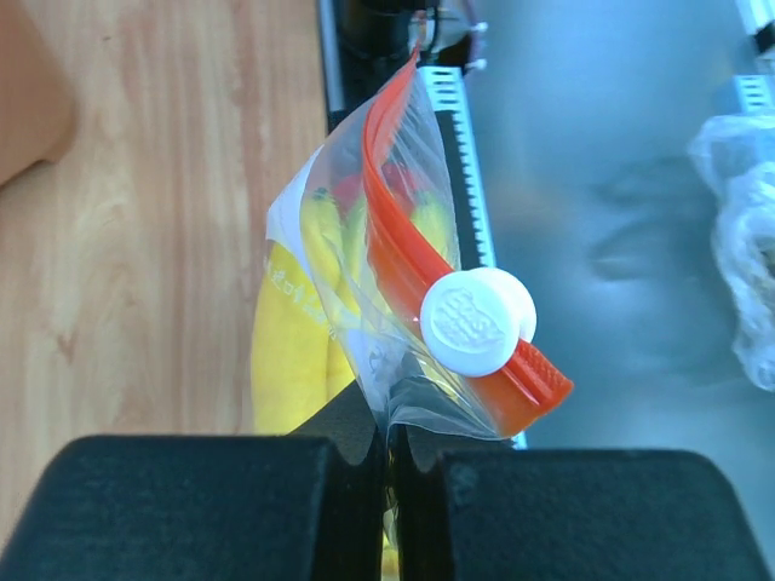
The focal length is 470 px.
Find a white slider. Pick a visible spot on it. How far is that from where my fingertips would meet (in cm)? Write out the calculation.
Where the fingertips would meet: pixel (392, 359), depth ≈ 14.9 cm
White slider: pixel (477, 311), depth ≈ 6.6 cm
Forward = object depth − fingertip depth = 6.6 − 14.9 = -8.3 cm
Right of the fingertips ≈ 1.3 cm
Down from the fingertips ≈ -1.8 cm
Total distance = √(forward² + right² + down²) = √((-8.3)² + 1.3² + (-1.8)²) = 8.6 cm
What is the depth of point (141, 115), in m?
0.389
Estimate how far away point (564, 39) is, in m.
0.498
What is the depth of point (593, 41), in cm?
50.5
